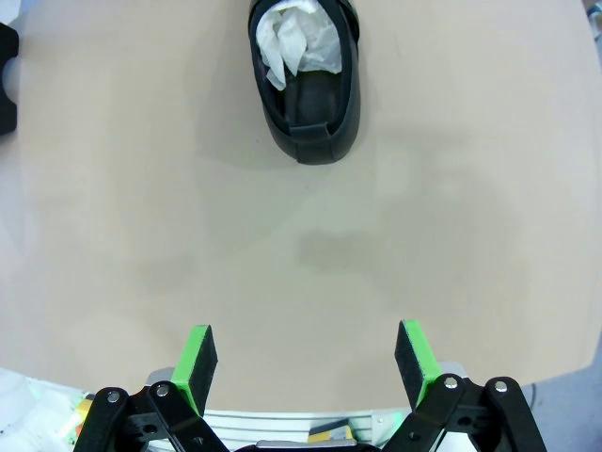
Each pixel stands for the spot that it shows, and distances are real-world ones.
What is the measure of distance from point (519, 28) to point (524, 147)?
12.8 centimetres

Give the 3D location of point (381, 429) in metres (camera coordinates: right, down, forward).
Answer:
(0.131, 0.321, 0.484)

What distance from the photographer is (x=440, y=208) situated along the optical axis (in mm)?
301

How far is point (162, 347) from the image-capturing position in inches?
14.48

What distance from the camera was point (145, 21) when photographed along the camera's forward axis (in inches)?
11.79

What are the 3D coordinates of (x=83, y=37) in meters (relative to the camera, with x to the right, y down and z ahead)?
(-0.268, -0.241, 0.310)

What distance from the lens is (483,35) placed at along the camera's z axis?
0.263 meters

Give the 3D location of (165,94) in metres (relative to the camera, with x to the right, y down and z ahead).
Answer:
(-0.139, -0.142, 0.313)

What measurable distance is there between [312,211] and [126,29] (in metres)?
0.296

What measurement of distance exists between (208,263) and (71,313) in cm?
23.2

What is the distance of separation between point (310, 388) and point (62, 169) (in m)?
0.394

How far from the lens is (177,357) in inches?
14.47

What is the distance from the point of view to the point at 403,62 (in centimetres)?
28.1

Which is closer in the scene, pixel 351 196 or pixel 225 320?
pixel 351 196

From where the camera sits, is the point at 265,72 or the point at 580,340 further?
the point at 580,340

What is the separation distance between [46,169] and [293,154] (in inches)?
13.28

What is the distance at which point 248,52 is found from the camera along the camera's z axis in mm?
296

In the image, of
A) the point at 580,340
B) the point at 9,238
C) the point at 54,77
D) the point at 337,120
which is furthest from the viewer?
the point at 9,238

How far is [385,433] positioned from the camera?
483 mm

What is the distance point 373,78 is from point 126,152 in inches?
10.39

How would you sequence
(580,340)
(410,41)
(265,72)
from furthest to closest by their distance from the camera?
(580,340)
(410,41)
(265,72)

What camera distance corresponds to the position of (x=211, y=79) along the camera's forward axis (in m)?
0.305
